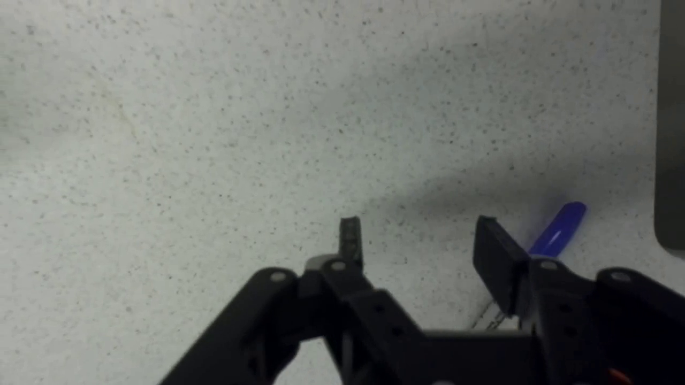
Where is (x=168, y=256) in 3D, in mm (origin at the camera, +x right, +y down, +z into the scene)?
(-101, 36, 228)

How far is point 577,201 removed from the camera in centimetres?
21.6

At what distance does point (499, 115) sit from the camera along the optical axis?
7.58 inches

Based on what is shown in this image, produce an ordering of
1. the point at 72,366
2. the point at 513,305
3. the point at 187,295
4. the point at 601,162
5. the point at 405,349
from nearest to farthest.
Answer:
1. the point at 405,349
2. the point at 513,305
3. the point at 601,162
4. the point at 187,295
5. the point at 72,366

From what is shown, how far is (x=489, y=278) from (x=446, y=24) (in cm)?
10.9

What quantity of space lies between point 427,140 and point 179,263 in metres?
0.158

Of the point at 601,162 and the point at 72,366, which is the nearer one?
the point at 601,162

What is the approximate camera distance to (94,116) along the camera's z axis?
0.185 meters

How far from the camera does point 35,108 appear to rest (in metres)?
0.182

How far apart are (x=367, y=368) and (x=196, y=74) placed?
0.148 m

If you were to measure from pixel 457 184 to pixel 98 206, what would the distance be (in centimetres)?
19.2

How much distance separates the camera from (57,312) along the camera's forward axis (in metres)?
0.247

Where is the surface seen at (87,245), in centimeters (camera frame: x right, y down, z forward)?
(-14.5, 2.9, 22.2)

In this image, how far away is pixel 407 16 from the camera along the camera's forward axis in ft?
0.554

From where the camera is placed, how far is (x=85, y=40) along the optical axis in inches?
6.63

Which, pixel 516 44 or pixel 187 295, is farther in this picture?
pixel 187 295

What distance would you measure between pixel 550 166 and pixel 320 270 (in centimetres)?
14.9

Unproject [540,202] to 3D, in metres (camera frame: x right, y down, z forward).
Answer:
(0.109, 0.005, 0.218)

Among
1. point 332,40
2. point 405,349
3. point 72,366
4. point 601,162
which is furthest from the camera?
point 72,366

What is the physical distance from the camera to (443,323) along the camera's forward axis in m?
0.264

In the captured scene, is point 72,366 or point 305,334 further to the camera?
point 72,366

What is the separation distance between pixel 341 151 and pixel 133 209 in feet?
0.382

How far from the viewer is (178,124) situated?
0.618 ft
